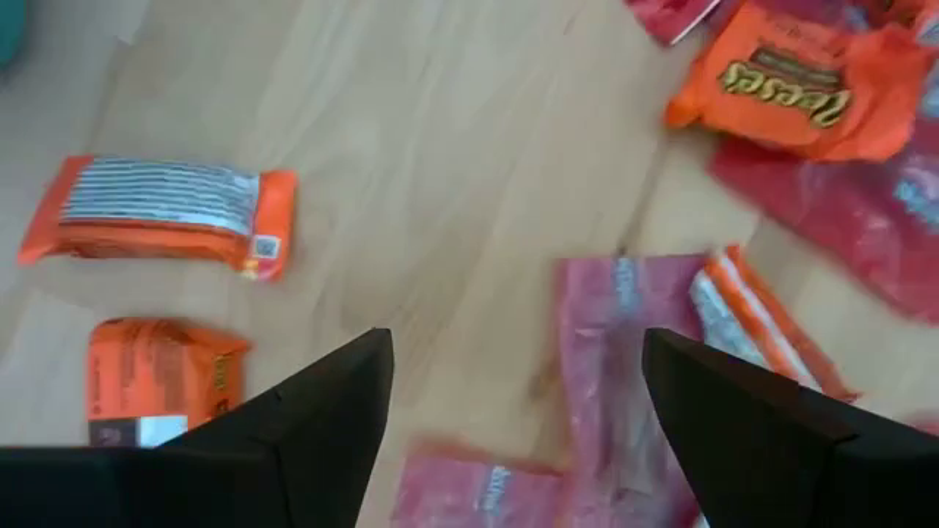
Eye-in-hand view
- If a banner gradually covered the image from the top down, which of the orange wrapper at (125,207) or the pale pink packet at (461,492) would be hidden first? Answer in JSON.
- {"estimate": "the orange wrapper"}
- If you push the orange wrapper sideways from its left side, as seen from the camera, does it move toward the gripper or away from the gripper? Answer in JSON.
- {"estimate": "toward the gripper"}
- Seen from the camera, is the motion left or right when the hand shifts sideways from where the pale pink packet at (461,492) is to where the orange wrapper is? Answer in JSON.
- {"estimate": "left"}
